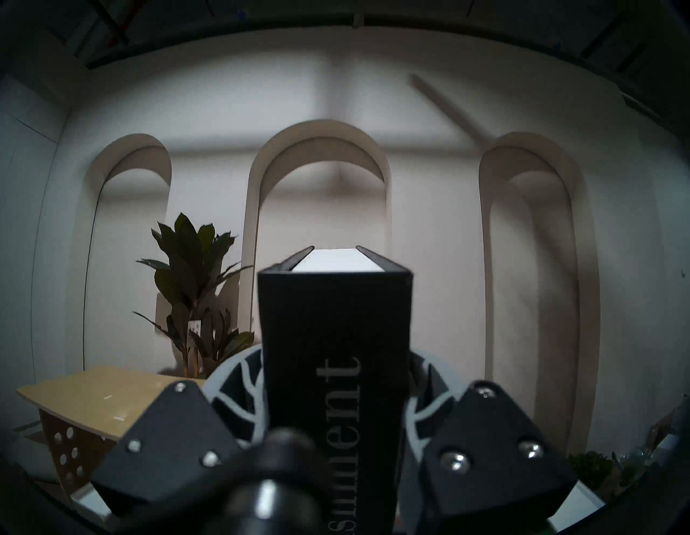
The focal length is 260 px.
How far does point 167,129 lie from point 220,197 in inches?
25.83

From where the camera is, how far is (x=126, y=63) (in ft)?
5.178

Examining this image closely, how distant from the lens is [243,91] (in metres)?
1.521

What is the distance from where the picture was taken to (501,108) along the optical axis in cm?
150.3

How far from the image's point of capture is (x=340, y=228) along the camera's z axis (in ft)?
5.288

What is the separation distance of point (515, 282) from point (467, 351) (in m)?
0.597

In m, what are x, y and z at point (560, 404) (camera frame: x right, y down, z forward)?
(1.445, 0.904, 1.471)

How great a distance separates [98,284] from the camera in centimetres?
157.8

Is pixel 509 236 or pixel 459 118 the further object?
pixel 509 236

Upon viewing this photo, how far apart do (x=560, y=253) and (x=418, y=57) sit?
1.617m

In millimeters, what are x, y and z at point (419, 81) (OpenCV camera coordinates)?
(482, -1192, 1525)

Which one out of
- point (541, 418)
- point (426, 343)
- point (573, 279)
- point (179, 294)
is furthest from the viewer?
point (573, 279)

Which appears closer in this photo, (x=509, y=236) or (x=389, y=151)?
(x=389, y=151)

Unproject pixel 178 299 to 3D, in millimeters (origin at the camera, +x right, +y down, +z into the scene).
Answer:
(-798, 151, 1199)

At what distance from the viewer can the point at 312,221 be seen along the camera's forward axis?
1.620 metres

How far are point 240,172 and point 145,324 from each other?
114.5 cm

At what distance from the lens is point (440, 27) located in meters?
1.634

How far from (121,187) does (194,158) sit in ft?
2.447

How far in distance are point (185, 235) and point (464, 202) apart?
1.443 m

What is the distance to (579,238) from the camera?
60.53 inches

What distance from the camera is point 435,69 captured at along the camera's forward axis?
5.043ft

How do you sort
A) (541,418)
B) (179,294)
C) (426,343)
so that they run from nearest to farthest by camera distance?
(179,294) < (426,343) < (541,418)

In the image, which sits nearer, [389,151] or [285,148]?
[389,151]
